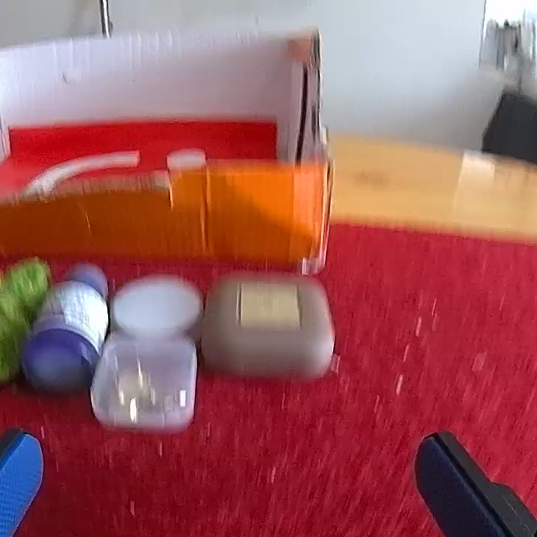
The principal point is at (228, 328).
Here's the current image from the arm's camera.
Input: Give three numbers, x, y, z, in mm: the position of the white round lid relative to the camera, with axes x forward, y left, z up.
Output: [185, 29, 0]
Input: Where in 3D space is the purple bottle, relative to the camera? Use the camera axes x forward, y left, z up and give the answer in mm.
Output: [149, 57, -16]
